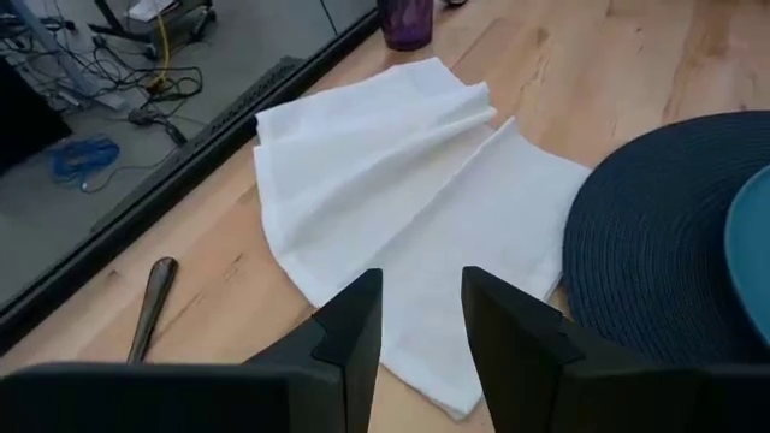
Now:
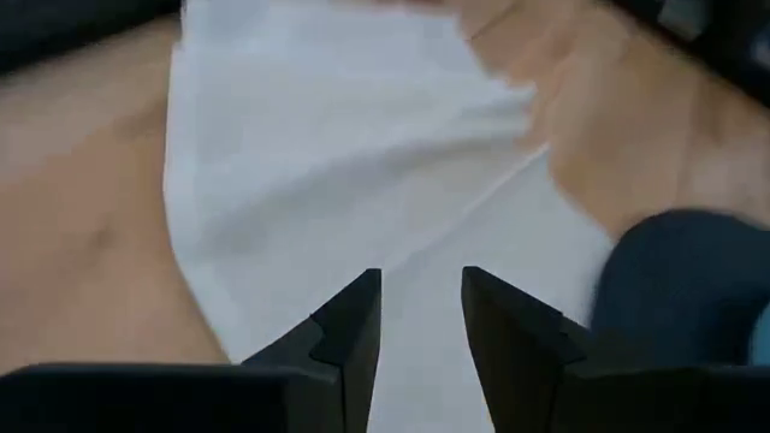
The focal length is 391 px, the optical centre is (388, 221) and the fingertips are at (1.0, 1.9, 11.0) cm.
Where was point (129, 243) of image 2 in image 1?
[253, 257]
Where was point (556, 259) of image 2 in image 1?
[533, 197]
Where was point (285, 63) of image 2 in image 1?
[322, 132]
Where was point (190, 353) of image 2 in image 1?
[292, 309]
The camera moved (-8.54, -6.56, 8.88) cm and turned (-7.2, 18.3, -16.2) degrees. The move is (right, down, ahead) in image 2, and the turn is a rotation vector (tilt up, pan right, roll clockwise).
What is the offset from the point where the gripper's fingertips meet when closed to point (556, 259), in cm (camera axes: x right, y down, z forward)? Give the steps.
In image 1: (533, 197)
Lens distortion: small
Without the rotation = (533, 197) rotated by (7.2, -18.3, 16.2) degrees = (412, 173)
Disparity in x = 412 - 556 = -144 px
Pixels from centre = 412 - 388 = 24 px
Depth = (focal length × move right - pixels from centre × move ahead) / disparity = (391 × (-8.54) - 24 × 8.88) / (-144) = (-3339.14 - 213.12) / (-144) = -3552.26 / (-144) = 24.7 cm
Right of the camera = (x - centre x) × depth / focal length = (556 - 388) × 24.7 / 391 = 10.6 cm
Down from the camera = (y - centre y) × depth / focal length = (259 - 221) × 24.7 / 391 = 2.4 cm
Offset = (right, down, depth) - fingertips = (10.6, 2.4, 24.7) - (1.0, 1.9, 11.0) = (9.6, 0.5, 13.7) cm
Is that point where the fingertips would close? no
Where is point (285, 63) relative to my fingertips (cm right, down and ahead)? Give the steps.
In image 1: (322, 132)
Lens distortion: small
Without the rotation = (322, 132) rotated by (7.2, -18.3, 16.2) degrees = (218, 30)
Disparity in x = 218 - 285 = -67 px
Pixels from centre = 218 - 388 = -170 px
Depth = (focal length × move right - pixels from centre × move ahead) / disparity = (391 × (-8.54) - (-170) × 8.88) / (-67) = (-3339.14 - (-1509.6)) / (-67) = -1829.54 / (-67) = 27.3 cm
Right of the camera = (x - centre x) × depth / focal length = (285 - 388) × 27.3 / 391 = -7.2 cm
Down from the camera = (y - centre y) × depth / focal length = (63 - 221) × 27.3 / 391 = -11.0 cm
Offset = (right, down, depth) - fingertips = (-7.2, -11.0, 27.3) - (1.0, 1.9, 11.0) = (-8.2, -12.9, 16.3) cm
Is that point where the fingertips would close? no
